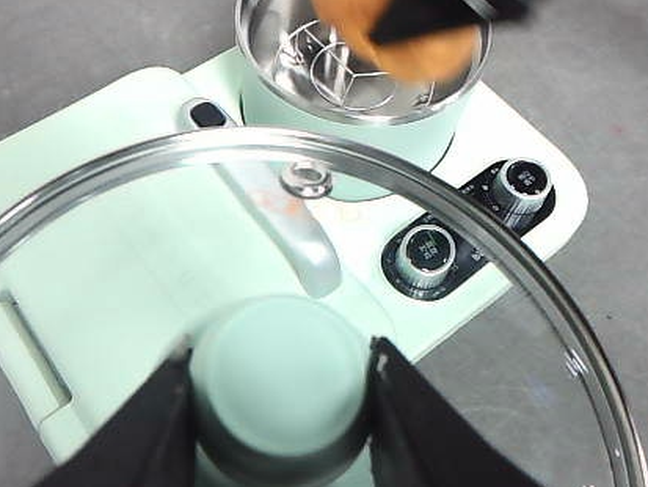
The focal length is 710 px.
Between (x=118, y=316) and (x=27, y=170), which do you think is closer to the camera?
(x=118, y=316)

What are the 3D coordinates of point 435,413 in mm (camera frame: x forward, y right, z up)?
(96, 14, -22)

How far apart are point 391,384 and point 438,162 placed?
0.397 m

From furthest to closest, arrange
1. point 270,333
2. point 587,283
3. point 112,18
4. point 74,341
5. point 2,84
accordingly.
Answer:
point 112,18, point 2,84, point 587,283, point 74,341, point 270,333

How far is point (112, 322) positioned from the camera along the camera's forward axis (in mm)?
388

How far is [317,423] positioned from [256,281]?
0.971ft

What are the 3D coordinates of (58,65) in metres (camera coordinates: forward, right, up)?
(0.566, -0.217, 0.146)

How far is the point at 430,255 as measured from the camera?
17.30 inches

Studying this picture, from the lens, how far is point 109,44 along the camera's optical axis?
57.9 cm

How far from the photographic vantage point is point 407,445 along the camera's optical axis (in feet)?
0.303

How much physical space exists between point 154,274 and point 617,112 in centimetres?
40.4

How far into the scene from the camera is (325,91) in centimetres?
46.4

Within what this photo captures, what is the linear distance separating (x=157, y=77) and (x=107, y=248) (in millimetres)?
131

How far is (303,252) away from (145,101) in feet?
0.538

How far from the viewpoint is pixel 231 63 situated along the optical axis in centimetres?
50.5

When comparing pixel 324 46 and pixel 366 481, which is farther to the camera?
pixel 324 46

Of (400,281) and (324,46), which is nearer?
(400,281)

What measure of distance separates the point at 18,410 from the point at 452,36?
0.347 meters

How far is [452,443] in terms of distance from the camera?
89 millimetres

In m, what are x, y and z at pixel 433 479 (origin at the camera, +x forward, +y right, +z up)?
(0.084, 0.012, -0.027)

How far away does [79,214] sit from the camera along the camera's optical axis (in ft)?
1.366

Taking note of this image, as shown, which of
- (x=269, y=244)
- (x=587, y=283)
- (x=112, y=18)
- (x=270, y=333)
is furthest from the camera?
(x=112, y=18)

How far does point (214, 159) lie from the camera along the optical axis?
17.3cm
